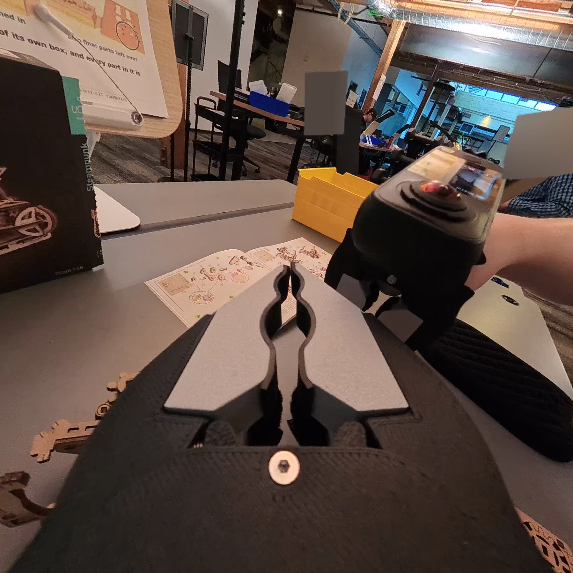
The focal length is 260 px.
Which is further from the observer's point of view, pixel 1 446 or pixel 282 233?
pixel 282 233

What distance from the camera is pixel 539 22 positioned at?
11.890ft

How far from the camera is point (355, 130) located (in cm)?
133.7

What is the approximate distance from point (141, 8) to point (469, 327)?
1.826ft

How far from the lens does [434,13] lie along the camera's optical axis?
422.3cm

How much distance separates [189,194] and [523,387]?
60.6cm

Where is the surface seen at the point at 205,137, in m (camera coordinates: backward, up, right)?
(-4.432, 2.548, -1.384)

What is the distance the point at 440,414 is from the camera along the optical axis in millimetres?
62

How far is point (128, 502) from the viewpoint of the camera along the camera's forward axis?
4.6 cm

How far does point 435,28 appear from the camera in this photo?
483.4 centimetres

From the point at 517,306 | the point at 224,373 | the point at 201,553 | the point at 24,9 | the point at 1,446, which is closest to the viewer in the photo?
the point at 201,553

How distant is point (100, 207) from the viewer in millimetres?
381

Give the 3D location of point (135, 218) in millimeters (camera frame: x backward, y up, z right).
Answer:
(-383, 100, -222)

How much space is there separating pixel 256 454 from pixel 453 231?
0.084 meters

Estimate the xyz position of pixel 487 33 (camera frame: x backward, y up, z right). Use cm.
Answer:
(-402.3, 401.3, 317.9)

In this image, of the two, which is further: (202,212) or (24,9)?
(202,212)

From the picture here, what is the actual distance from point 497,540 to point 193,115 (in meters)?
5.115

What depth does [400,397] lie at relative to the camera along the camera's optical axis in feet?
0.217

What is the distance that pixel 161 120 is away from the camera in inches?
12.57

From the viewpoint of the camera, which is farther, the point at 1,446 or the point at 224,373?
the point at 1,446

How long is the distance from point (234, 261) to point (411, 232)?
0.279m

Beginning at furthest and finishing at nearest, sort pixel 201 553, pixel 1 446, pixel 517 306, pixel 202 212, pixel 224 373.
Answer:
1. pixel 517 306
2. pixel 202 212
3. pixel 1 446
4. pixel 224 373
5. pixel 201 553

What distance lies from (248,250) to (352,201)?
0.224 metres
